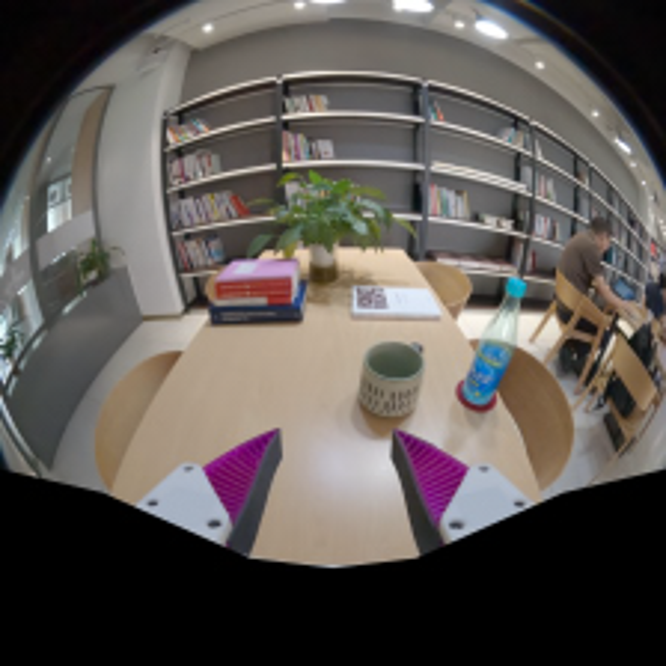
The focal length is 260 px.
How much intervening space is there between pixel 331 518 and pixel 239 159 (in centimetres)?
240.4

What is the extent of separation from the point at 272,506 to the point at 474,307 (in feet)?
8.11

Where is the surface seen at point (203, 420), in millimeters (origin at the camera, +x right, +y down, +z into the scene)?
(-225, 152, 388)

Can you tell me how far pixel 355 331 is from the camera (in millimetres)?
612

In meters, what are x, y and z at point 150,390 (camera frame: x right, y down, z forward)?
(-0.491, 0.157, 0.550)

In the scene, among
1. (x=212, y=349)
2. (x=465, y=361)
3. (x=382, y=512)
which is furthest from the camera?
(x=212, y=349)

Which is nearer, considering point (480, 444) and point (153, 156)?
point (480, 444)

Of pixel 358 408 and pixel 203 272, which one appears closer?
pixel 358 408

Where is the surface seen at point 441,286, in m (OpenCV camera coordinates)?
(0.483, -0.204, 1.092)

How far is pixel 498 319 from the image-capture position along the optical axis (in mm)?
334

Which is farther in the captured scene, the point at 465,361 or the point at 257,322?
the point at 257,322

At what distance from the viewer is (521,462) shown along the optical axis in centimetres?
28.6

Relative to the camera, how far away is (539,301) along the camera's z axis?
7.771 ft

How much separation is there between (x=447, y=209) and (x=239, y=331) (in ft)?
6.37

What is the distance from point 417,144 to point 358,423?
2198mm

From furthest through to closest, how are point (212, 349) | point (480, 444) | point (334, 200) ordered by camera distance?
point (334, 200), point (212, 349), point (480, 444)

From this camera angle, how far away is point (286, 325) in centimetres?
64.2

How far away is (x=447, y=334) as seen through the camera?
592 mm

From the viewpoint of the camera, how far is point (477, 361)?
375 mm

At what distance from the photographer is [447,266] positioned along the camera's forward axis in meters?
1.06

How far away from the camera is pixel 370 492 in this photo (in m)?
0.29

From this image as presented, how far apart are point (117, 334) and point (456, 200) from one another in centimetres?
328.4

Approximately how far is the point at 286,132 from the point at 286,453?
2.04 m
